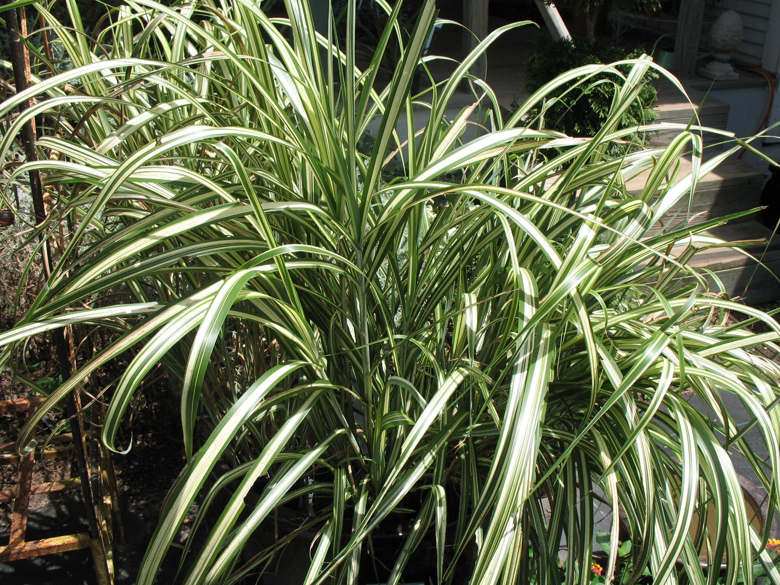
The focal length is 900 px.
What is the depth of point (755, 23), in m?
5.270
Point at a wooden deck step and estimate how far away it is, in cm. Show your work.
Pixel: (713, 191)
Edges: (632, 194), (762, 188)
Apparent size = √((762 - 632)² + (194 - 188)²) = 130 px
True size ≈ 64.7 cm
Distance from the camera = focal length × true size / apparent size = 900 × 64.7 / 130 = 447.9 cm
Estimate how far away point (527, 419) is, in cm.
201.0
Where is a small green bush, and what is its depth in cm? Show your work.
Pixel: (591, 91)
Edges: (530, 55), (647, 122)
Apparent size = √((647 - 530)² + (122 - 55)²) = 135 px
True size ≈ 61.8 cm
Distance from the camera = focal length × true size / apparent size = 900 × 61.8 / 135 = 412.0 cm
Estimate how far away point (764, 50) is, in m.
5.184
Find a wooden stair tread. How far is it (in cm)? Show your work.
Pixel: (710, 180)
Edges: (628, 182), (762, 172)
Apparent size = √((762 - 628)² + (182 - 172)²) = 134 px
True size ≈ 67.0 cm
Distance from the camera = focal length × true size / apparent size = 900 × 67.0 / 134 = 450.0 cm
